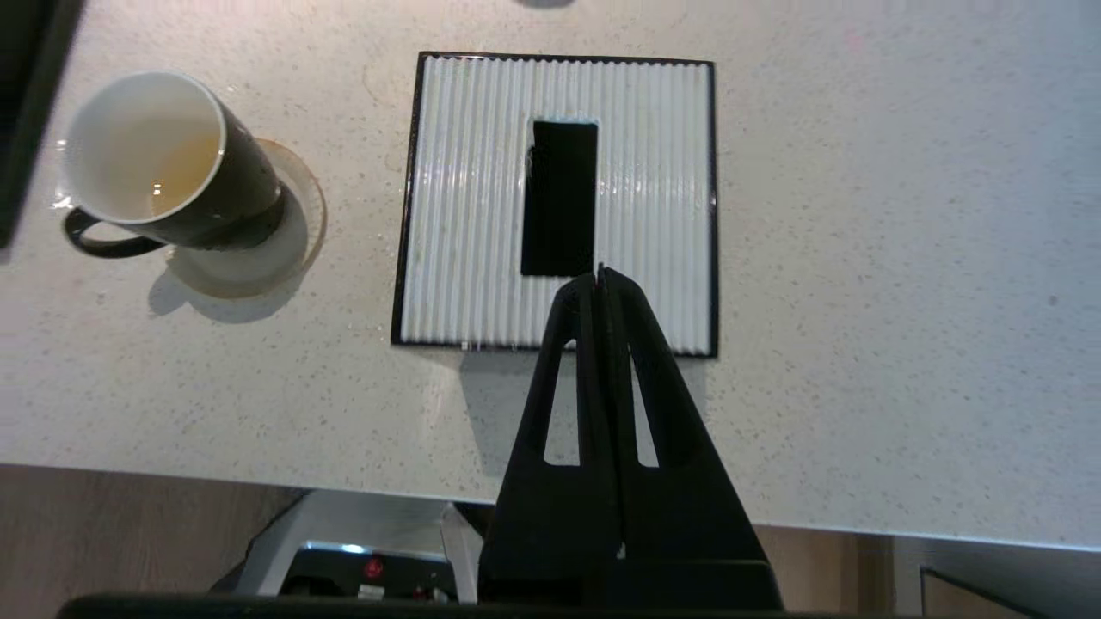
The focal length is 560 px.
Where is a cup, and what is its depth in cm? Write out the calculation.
Location: (169, 174)
Edges: (164, 73), (176, 244)
Size in pixels = √((176 - 164)² + (244 - 73)²) = 171 px
Actual size ≈ 9.5 cm
Depth = focal length · actual size / size in pixels = 560 · 9.5 / 171 = 31.1 cm
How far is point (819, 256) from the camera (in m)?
0.389
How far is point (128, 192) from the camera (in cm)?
32.6
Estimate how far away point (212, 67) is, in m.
0.411
